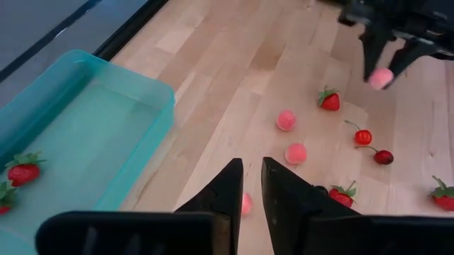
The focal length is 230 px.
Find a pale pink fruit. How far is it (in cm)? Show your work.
Location: (381, 76)
Endpoints: (374, 71), (386, 84)
Apparent size = sqrt((386 - 374)^2 + (84 - 71)^2) = 18 px
True size ≈ 2.7 cm
Distance = focal length * true size / apparent size = 230 * 2.7 / 18 = 34.5 cm
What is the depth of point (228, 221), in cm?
5.8
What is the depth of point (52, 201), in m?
0.302
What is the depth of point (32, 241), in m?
0.278
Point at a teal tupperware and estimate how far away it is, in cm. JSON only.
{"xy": [90, 115], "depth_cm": 36.7}
